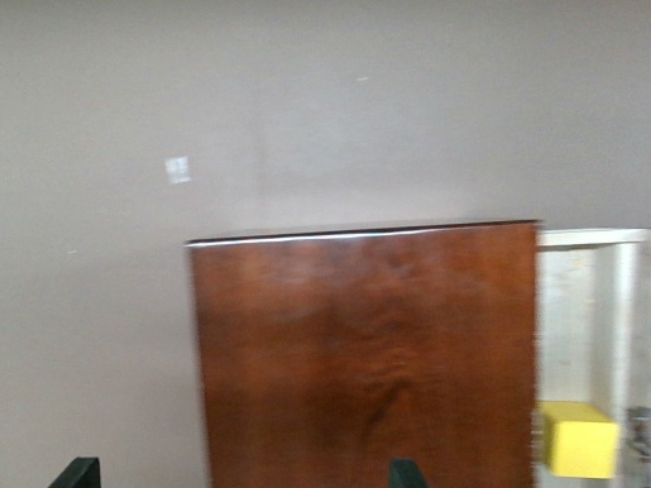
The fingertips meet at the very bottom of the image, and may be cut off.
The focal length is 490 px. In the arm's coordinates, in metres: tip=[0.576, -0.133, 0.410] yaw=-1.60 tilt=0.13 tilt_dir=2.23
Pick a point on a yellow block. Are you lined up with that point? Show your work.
Yellow block: at (582, 436)
Going straight down, the gripper lands at: (289, 321)
Offset right in the image ≈ 0.238 m
Offset up in the image ≈ -0.107 m
Image right, in the arm's axes = (cos(yaw), sin(yaw)) = (cos(-1.60), sin(-1.60)) = (-0.029, -1.000)
Image up, in the arm's axes = (-sin(yaw), cos(yaw)) = (1.000, -0.029)
Move = offset right × image right + offset up × image up = 0.238 × (-0.029, -1.000) + (-0.107) × (1.000, -0.029) = (-0.114, -0.235) m
New position = tip + move = (0.576, -0.133) + (-0.114, -0.235) = (0.462, -0.368) m
Distance to move = √((-0.114)² + (-0.235)²) = 0.261 m
Lined up (within 0.02 m)? 0.261 ≥ 0.02, so no
